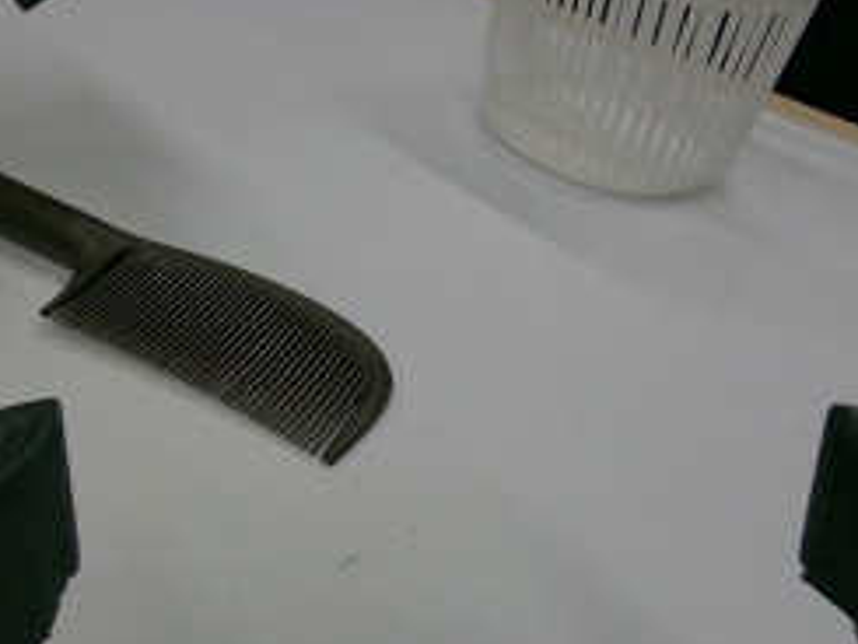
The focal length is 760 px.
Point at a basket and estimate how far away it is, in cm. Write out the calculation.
Location: (639, 47)
Opposite edges: (485, 78), (775, 78)
Apparent span = 775 - 485 = 290 px
True span ≈ 12.3 cm
Distance = focal length · true span / apparent span = 760 · 12.3 / 290 = 32.2 cm
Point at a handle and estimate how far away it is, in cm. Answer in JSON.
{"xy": [15, 211], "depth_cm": 26.0}
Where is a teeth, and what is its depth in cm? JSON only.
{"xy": [211, 327], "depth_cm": 23.7}
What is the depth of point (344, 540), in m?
0.189
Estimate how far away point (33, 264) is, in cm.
26.2
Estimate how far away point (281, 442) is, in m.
0.211
